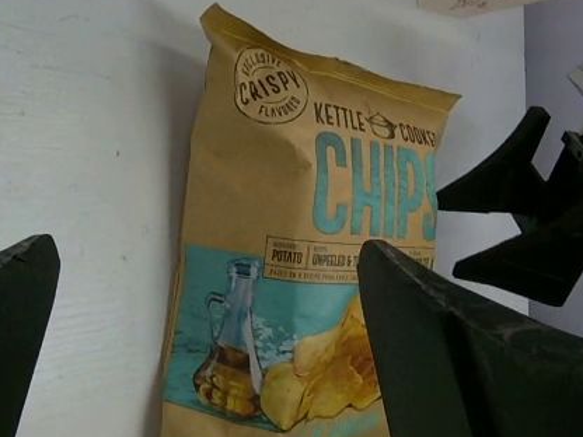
Point (52,416) is how far from the camera (millimetres)? Just the number.

257

Between point (41,388) and point (566,356), which is nearer the lens?

point (566,356)

Quick sanity check: point (177,252) more than 100 millimetres out from the camera?

yes

Of the two, point (180,357) and point (463,251), which is closest to the camera?

point (180,357)

Could you tell me how far apart point (566,356) and point (177,252) really are (millimetres)? Just the number.

260

how far apart point (463,251) and point (180,357)
In millimetres, please. Just the number.

412

distance camera point (491,34)
In millimetres, please. Just the number.

686

